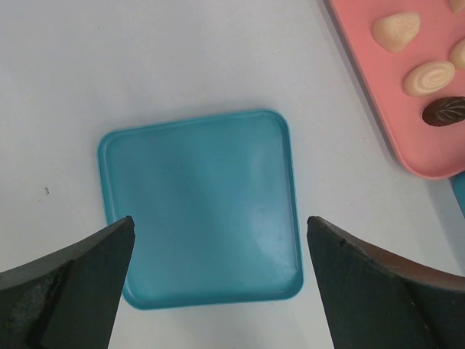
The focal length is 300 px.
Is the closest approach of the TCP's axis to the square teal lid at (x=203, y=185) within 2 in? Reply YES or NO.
NO
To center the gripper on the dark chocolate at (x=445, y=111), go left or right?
Right!
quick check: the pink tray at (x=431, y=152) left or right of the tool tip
I'm going with right.
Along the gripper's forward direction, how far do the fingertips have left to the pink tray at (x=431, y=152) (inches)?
Still 4.5 in.
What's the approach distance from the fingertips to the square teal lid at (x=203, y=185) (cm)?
The square teal lid at (x=203, y=185): 10.8 cm.
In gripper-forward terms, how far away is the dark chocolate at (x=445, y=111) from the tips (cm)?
Still 13.0 cm.
